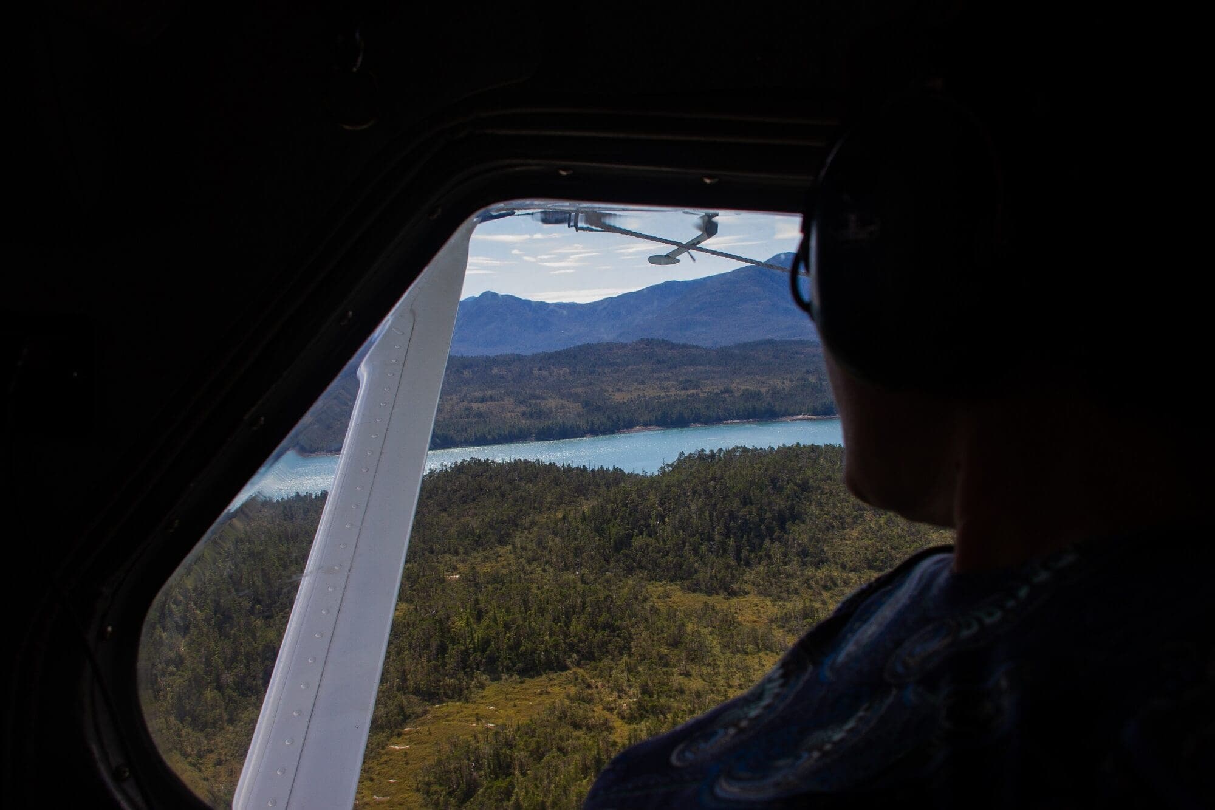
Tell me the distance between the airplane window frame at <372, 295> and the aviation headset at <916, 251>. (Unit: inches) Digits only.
18.8
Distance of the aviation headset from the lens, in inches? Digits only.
20.8
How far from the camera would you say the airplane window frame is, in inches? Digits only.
33.4
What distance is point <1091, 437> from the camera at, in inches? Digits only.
19.7
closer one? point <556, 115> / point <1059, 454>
point <1059, 454>
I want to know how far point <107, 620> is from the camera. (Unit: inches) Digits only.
32.5
